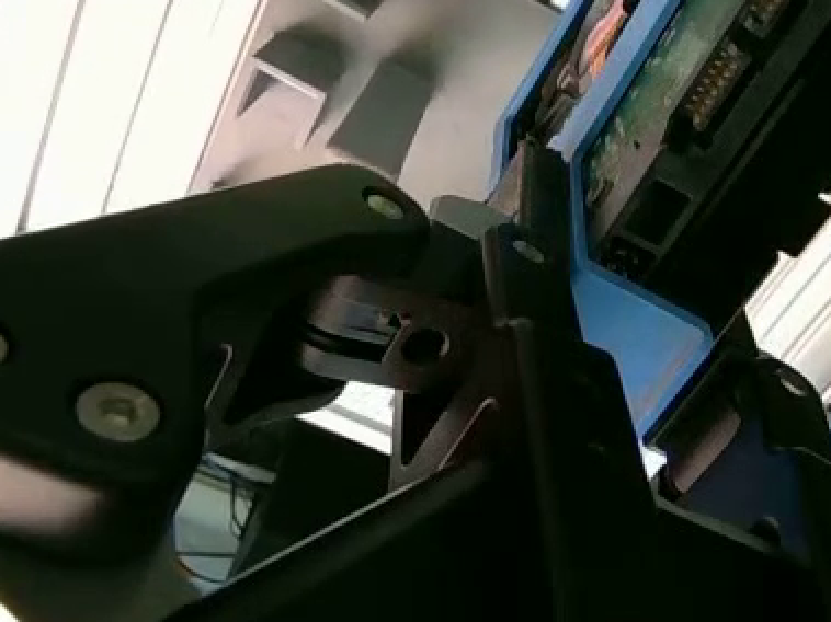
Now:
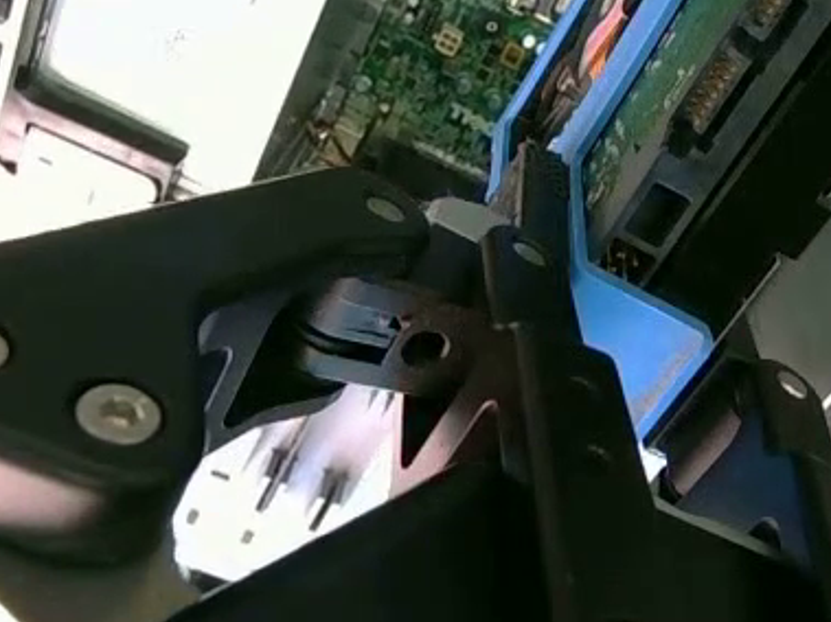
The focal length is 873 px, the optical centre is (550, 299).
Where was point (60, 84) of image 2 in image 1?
out of view
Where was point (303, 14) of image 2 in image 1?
out of view
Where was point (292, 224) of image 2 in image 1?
on the gripper
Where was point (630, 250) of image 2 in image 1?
moved
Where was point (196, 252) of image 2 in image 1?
on the gripper
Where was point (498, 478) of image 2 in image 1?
on the gripper
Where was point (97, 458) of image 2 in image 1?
on the gripper
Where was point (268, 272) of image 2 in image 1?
on the gripper
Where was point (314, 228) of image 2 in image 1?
on the gripper
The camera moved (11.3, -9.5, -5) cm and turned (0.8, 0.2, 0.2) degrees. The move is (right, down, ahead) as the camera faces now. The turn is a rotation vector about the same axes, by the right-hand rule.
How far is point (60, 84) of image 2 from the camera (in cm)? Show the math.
In image 1: out of view, so can't triangulate
Depth by eye ≈ 28.5 cm
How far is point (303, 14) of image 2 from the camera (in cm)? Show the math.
In image 1: out of view, so can't triangulate
Depth by eye ≈ 27.6 cm
